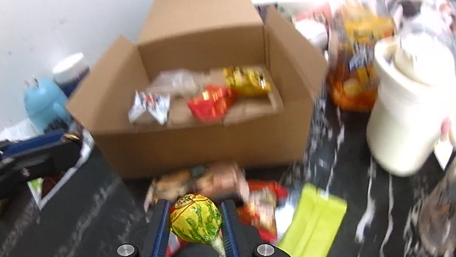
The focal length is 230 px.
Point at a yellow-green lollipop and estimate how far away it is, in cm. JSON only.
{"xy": [197, 219], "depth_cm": 10.7}
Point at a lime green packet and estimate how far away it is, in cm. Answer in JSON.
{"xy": [315, 223], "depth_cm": 18.8}
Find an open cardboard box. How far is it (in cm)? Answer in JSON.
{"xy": [200, 20], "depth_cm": 37.8}
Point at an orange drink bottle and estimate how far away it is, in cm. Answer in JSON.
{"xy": [357, 57], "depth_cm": 21.7}
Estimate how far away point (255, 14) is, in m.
0.358
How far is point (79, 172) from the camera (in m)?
0.314
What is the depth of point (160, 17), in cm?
42.4
